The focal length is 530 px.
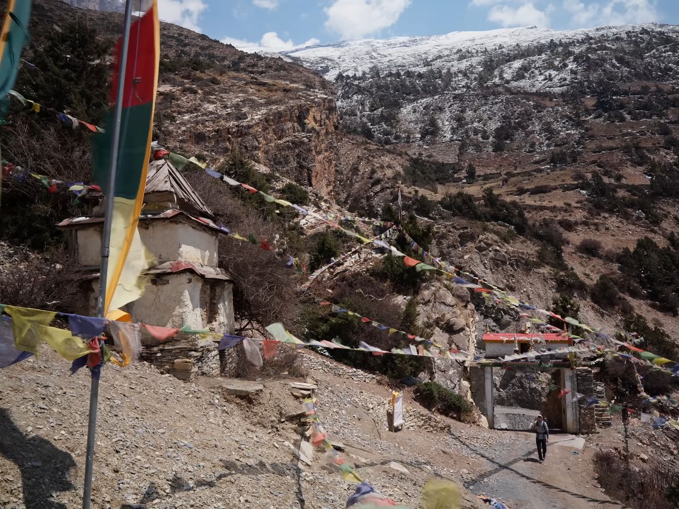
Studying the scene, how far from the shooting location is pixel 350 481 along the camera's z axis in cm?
797

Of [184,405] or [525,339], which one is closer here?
[184,405]

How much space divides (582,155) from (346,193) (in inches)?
1480

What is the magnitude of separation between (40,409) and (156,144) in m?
4.54

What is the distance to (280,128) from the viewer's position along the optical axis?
43.8 meters

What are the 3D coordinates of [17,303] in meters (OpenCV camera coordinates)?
(-6.31, 0.97, 10.77)

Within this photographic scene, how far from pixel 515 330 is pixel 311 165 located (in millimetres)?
22537

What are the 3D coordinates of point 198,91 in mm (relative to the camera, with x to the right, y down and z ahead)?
(-11612, -13526, 44726)

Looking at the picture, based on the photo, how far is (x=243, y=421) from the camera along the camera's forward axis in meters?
9.31

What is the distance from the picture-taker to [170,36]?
69.4 meters

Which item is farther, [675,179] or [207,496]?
[675,179]

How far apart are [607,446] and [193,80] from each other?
4224 centimetres

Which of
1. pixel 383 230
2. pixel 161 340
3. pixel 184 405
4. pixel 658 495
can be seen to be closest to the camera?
pixel 184 405

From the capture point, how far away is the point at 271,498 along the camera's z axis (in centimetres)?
680

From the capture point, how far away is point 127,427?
711 centimetres

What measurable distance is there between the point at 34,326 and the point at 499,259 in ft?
110

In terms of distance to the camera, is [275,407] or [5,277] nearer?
[275,407]

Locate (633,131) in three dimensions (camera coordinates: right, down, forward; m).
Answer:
(41.85, -17.52, 74.06)

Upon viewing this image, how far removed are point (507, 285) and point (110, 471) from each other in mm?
31219

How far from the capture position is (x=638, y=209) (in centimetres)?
5397

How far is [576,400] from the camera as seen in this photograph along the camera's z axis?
68.5 ft

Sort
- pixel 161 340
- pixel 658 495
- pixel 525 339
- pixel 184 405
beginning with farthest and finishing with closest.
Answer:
pixel 525 339, pixel 658 495, pixel 161 340, pixel 184 405

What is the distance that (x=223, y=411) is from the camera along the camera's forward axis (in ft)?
30.6
